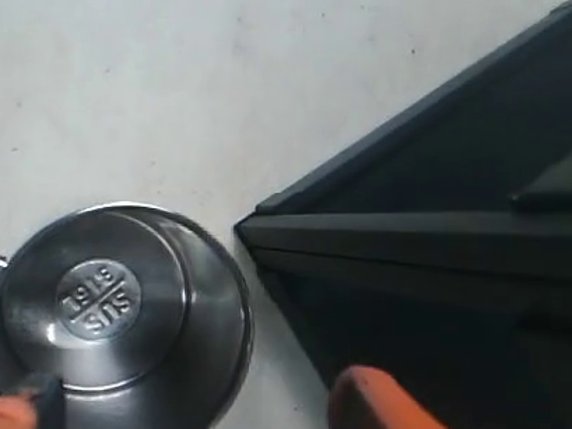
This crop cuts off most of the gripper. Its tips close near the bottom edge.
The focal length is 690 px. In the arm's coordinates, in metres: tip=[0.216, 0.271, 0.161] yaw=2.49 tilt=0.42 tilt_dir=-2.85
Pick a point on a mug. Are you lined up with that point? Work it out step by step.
Mug: at (118, 330)
Where the gripper would land: (102, 306)
Gap right in the image ≈ 0.006 m
Gap up in the image ≈ -0.010 m
Image right, in the arm's axes = (cos(yaw), sin(yaw)) = (cos(2.49), sin(2.49)) = (-0.795, 0.606)
Image up, in the arm's axes = (-sin(yaw), cos(yaw)) = (-0.606, -0.795)
Move = gap right × image right + gap up × image up = 0.006 × (-0.795, 0.606) + (-0.010) × (-0.606, -0.795) = (0.001, 0.012) m
New position = tip + move = (0.216, 0.271) + (0.001, 0.012) = (0.217, 0.283) m
Length of the move = √(0.001² + 0.012²) = 0.012 m
Lined up (within 0.02 m)? 0.012 < 0.02, so yes
